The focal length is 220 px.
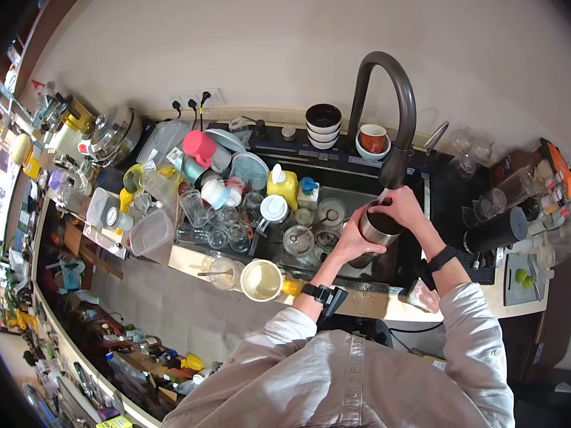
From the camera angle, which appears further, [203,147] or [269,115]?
[269,115]

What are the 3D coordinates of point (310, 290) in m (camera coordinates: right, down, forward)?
(0.046, 0.146, 0.398)

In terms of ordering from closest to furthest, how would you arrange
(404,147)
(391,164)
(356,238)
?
(404,147) < (391,164) < (356,238)

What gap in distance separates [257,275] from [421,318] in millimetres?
460

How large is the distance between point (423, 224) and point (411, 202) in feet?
0.183

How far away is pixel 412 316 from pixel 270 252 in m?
0.511

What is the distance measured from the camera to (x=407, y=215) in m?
0.391

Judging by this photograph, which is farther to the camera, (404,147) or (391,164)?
(391,164)

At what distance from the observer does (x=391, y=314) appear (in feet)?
1.625

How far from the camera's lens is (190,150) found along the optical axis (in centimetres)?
54.9

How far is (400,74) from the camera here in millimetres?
247

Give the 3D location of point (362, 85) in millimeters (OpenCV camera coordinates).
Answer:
(158, -271, 382)

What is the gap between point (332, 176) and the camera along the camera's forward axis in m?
0.871

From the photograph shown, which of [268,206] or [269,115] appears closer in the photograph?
[268,206]

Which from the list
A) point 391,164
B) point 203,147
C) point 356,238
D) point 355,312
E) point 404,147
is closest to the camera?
point 404,147

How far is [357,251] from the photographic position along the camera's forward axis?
43.4cm

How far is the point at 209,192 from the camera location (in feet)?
1.822

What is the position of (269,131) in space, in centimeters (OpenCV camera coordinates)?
(-4.9, -24.7, 62.4)

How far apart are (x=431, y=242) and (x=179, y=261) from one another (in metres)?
0.635

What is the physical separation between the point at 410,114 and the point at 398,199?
0.662ft

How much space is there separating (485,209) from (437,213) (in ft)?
0.538

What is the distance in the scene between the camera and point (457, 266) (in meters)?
0.307

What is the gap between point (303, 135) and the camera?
0.610 m
